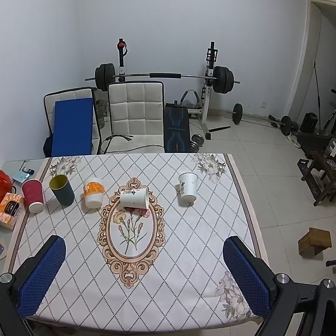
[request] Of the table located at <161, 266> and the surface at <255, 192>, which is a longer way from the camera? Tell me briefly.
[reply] The surface at <255, 192>, it's more distant.
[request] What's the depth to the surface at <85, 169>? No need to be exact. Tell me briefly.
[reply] Somewhere near 769 mm.
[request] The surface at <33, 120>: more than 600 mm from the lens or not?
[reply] Yep.
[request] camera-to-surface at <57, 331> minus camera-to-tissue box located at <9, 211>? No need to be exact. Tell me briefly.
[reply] By about 196 mm.
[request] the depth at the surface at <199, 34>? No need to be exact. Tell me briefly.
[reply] Depth: 1894 mm.
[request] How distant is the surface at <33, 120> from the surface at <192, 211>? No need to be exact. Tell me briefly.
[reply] Around 1217 mm.
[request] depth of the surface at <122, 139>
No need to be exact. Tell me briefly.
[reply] That's 1443 mm.
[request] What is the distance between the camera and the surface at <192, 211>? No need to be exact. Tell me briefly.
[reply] The camera is 659 mm from the surface at <192, 211>.
